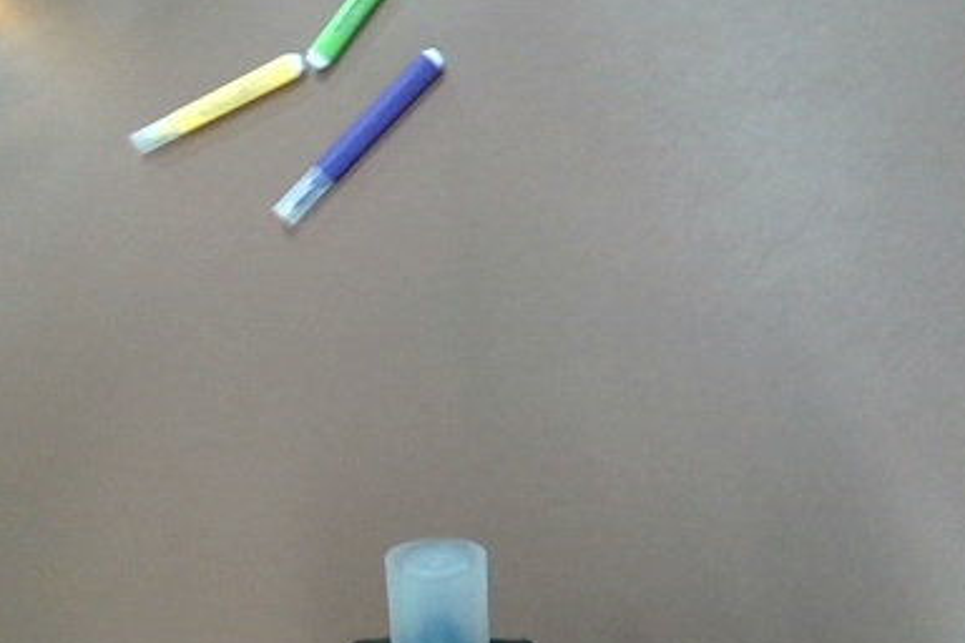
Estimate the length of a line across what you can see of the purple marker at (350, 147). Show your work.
Actual size ≈ 13.2 cm
Endpoints: (281, 219), (440, 54)
Size in the image = sqrt((440 - 281)^2 + (219 - 54)^2) = 229 px
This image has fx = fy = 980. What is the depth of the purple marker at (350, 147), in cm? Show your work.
Distance from the camera = focal length * actual size / size in the image = 980 * 13.2 / 229 = 56.5 cm
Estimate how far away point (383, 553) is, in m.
0.443
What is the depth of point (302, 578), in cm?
45.4
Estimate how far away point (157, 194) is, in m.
0.631
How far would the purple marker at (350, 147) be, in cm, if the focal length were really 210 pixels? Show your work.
Distance from the camera = focal length * actual size / size in the image = 210 * 13.2 / 229 = 12.1 cm
